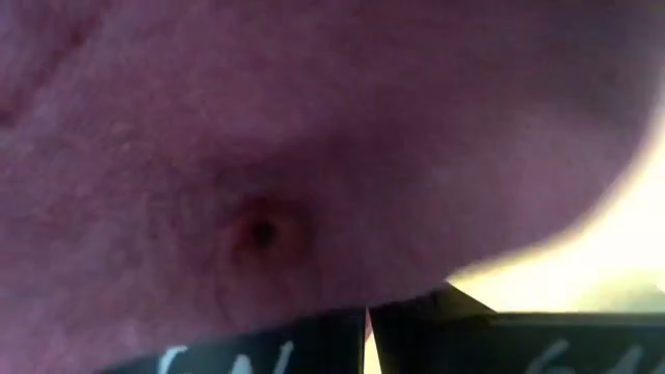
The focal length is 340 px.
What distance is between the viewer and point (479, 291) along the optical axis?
0.16 m

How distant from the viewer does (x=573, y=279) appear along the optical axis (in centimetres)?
15.2

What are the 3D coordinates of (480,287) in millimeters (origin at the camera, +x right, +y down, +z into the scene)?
(68, 45, 156)

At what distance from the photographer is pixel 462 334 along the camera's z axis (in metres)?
0.04

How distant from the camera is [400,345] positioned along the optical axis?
0.07 m

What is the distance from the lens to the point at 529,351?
3.6 centimetres

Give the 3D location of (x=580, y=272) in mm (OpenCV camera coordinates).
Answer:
(111, 37, 150)

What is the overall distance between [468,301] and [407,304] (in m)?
0.01

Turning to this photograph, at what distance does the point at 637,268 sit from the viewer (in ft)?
0.48

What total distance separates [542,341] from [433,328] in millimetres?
18

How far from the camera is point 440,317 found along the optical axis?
0.06 m

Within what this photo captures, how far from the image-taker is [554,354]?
36mm

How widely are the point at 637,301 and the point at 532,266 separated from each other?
50 millimetres

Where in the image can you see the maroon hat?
(311, 156)

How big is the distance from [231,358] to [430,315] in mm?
35
